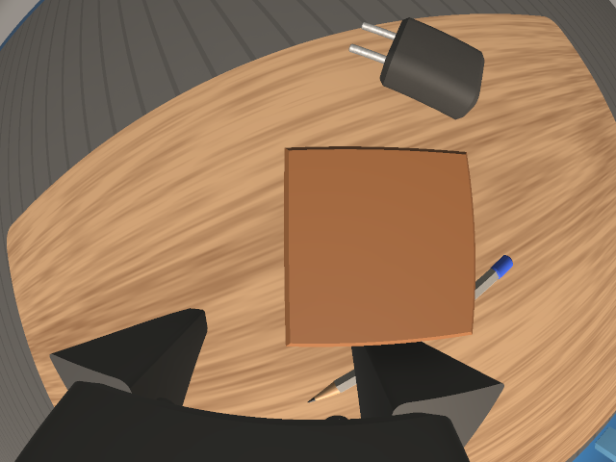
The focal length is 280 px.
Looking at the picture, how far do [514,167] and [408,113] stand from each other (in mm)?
66

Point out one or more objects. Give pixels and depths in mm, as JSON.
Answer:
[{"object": "cube", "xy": [377, 245], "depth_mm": 66}, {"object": "plug", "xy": [428, 66], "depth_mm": 96}]

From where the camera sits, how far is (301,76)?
0.125m

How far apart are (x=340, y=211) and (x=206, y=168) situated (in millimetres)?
84

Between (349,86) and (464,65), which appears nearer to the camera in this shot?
(464,65)

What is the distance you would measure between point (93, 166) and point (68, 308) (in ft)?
0.296

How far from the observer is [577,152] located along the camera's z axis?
113mm

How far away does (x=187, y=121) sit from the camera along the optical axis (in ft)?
0.413

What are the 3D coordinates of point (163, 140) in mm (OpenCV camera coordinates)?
(-76, -48, 126)

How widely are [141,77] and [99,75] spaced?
0.048 m

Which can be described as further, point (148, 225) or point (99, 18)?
point (99, 18)

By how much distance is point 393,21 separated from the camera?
12.6cm

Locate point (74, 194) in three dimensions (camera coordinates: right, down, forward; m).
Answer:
(-0.146, -0.023, 0.128)

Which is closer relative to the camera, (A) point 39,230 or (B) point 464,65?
(B) point 464,65

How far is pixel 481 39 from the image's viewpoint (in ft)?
0.401

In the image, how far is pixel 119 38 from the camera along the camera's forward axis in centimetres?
13.7

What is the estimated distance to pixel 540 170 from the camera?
0.114 meters

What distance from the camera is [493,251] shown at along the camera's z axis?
0.371 ft
